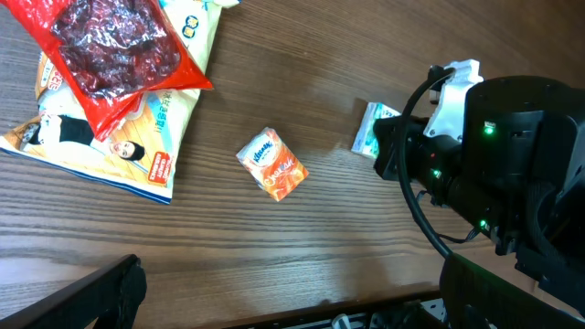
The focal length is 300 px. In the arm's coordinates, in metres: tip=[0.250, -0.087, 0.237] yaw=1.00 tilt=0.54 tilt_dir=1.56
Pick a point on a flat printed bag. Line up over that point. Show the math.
Flat printed bag: pixel (111, 139)
Spot straight below the gripper: (182, 158)
Gap right in the image ≈ -0.060 m
Gap up in the image ≈ 0.025 m
Image right, in the arm's axes = (cos(yaw), sin(yaw)) = (cos(1.00), sin(1.00)) = (0.540, 0.841)
Image up, in the arm's axes = (-sin(yaw), cos(yaw)) = (-0.841, 0.540)
Move = gap right · image right + gap up · image up = -0.060 · (0.540, 0.841) + 0.025 · (-0.841, 0.540) = (-0.053, -0.037) m
Target = tip + move = (0.250, -0.087) + (-0.053, -0.037) = (0.197, -0.124) m
Distance to move = √((-0.053)² + (-0.037)²) = 0.065 m
Already lined up (within 0.02 m)? 0.065 ≥ 0.02, so no
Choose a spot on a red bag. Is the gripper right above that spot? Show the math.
Red bag: pixel (115, 46)
Spot straight below the gripper: (182, 158)
Gap right in the image ≈ -0.052 m
Gap up in the image ≈ 0.097 m
Image right, in the arm's axes = (cos(yaw), sin(yaw)) = (cos(1.00), sin(1.00)) = (0.540, 0.841)
Image up, in the arm's axes = (-sin(yaw), cos(yaw)) = (-0.841, 0.540)
Move = gap right · image right + gap up · image up = -0.052 · (0.540, 0.841) + 0.097 · (-0.841, 0.540) = (-0.110, 0.009) m
Target = tip + move = (0.250, -0.087) + (-0.110, 0.009) = (0.140, -0.078) m
Distance to move = √((-0.110)² + 0.009²) = 0.110 m
Lined up (within 0.02 m)? 0.110 ≥ 0.02, so no
